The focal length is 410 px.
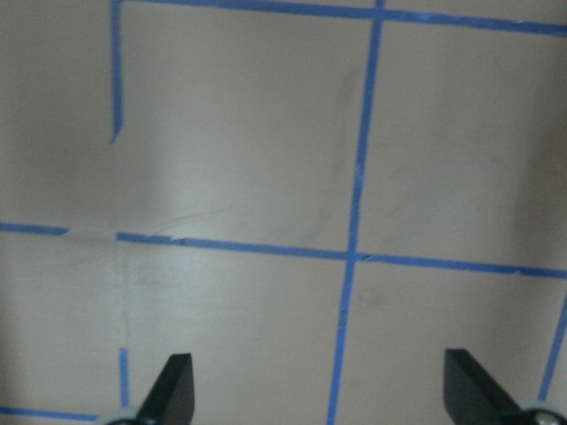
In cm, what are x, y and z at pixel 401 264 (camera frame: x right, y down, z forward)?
(12.2, 5.4, 43.4)

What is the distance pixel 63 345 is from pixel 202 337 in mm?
163

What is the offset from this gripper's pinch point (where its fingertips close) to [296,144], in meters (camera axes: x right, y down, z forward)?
(-0.001, -0.124, 0.246)

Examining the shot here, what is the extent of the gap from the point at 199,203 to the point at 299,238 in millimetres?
109

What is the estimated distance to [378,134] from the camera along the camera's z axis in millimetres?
401

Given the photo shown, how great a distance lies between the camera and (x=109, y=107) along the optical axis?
15.88 inches

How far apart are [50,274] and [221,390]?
0.231 m

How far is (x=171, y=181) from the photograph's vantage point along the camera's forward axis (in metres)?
0.420

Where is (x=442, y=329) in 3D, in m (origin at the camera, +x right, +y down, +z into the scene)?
(0.172, 0.129, 0.451)

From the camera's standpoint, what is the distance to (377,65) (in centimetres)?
38.5

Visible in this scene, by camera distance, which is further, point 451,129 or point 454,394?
point 451,129

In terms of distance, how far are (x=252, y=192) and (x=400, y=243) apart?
0.161 metres

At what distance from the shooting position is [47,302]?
18.11 inches

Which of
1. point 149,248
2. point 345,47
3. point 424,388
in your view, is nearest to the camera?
point 345,47

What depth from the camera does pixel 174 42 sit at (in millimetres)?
386

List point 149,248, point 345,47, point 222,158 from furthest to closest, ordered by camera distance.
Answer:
point 149,248, point 222,158, point 345,47

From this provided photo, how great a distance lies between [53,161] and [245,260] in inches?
8.68

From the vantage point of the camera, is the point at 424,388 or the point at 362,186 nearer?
the point at 362,186

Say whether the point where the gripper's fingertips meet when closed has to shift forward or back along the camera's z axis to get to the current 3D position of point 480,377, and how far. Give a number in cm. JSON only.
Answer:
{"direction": "back", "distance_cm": 3.8}

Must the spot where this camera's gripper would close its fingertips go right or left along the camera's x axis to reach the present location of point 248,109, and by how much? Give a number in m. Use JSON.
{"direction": "left", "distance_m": 0.047}

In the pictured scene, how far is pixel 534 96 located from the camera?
0.387 metres

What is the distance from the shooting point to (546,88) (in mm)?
385

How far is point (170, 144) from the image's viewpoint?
0.410 metres

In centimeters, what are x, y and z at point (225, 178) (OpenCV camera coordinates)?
(-6.1, -3.5, 41.7)

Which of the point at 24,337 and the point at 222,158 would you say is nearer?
the point at 222,158

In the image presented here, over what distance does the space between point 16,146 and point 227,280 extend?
0.254 m

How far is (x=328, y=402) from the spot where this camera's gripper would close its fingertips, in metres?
0.361
